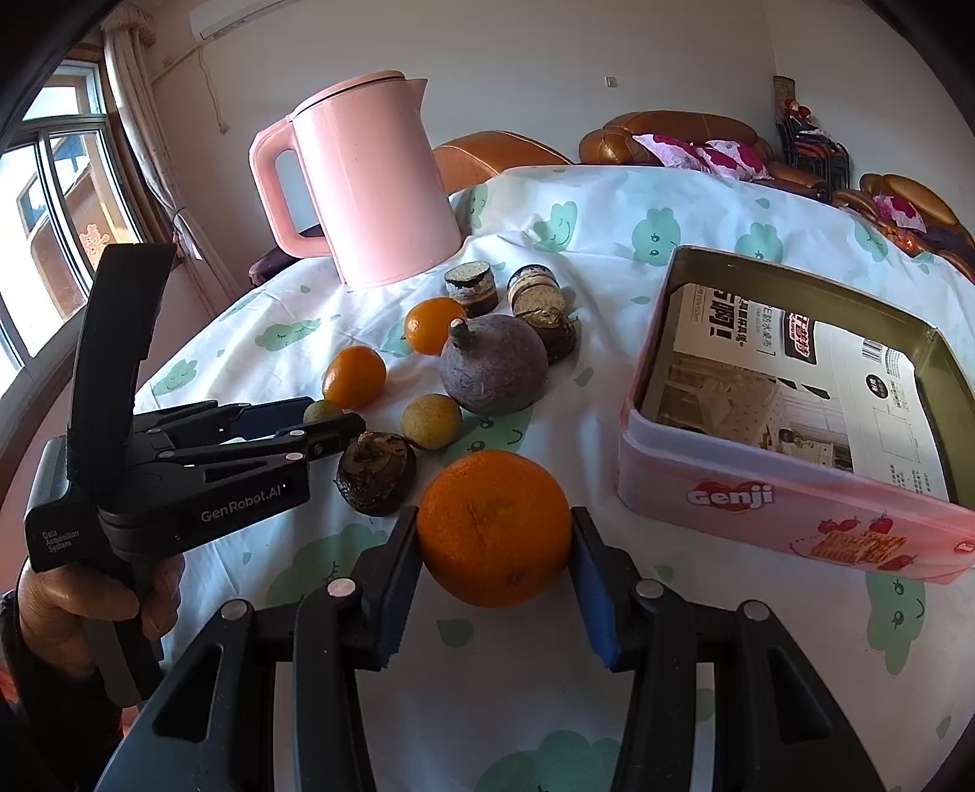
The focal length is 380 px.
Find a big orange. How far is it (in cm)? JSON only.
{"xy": [492, 521], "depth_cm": 9.8}
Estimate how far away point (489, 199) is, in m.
0.358
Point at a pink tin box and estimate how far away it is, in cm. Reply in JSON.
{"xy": [695, 479], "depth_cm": 10.6}
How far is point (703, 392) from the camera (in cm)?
16.6
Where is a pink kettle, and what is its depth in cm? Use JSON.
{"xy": [360, 144], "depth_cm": 25.2}
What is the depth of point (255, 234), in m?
1.691
